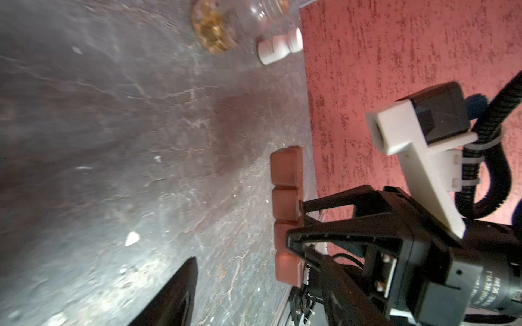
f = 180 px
Compute the depth of the white bottle at pixel (274, 49) in camera coordinates.
(a) 14.4cm
(b) 31.6cm

(b)

Longest side of the white bottle at pixel (274, 49) — how long?
(a) 13.1cm
(b) 7.7cm

(b)

